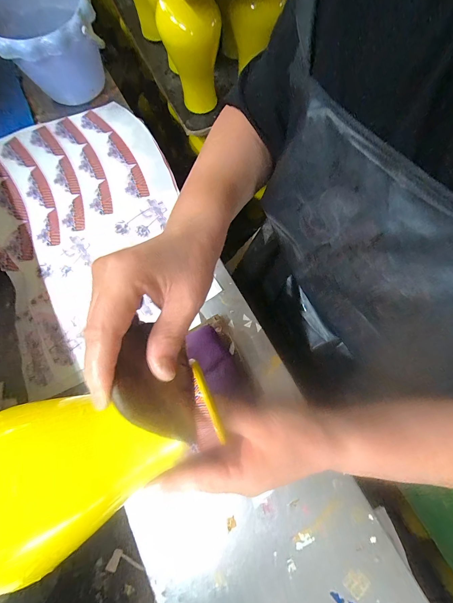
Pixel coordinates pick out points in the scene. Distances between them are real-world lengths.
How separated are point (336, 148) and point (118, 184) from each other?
0.350m

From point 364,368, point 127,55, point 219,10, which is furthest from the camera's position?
point 127,55

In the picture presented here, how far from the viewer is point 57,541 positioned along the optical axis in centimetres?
18.2

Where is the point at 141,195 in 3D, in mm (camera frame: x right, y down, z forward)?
(-130, -170, 426)

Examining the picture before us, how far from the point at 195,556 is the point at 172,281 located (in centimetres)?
32.2

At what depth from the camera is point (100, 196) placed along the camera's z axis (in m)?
0.428

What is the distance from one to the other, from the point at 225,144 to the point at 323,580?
484 mm

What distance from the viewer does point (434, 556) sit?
2.253 ft

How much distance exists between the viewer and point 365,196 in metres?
0.202

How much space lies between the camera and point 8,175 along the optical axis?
43.6 centimetres

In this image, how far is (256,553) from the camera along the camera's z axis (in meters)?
0.314

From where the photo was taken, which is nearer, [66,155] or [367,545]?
[367,545]

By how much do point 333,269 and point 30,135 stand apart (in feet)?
1.710

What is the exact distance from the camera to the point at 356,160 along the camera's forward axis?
19.4cm

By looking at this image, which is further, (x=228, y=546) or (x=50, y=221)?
(x=50, y=221)

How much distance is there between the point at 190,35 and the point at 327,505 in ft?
2.310

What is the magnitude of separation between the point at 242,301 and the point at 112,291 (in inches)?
9.39

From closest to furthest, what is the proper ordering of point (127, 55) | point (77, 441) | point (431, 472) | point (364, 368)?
point (77, 441)
point (431, 472)
point (364, 368)
point (127, 55)

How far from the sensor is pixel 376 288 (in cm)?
22.7

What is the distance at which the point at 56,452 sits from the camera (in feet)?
0.633

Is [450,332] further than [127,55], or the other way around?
[127,55]

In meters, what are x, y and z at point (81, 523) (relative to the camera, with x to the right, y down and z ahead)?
(-0.091, 0.140, 0.187)

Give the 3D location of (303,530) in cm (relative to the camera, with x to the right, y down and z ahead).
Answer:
(9.1, 26.0, 31.5)
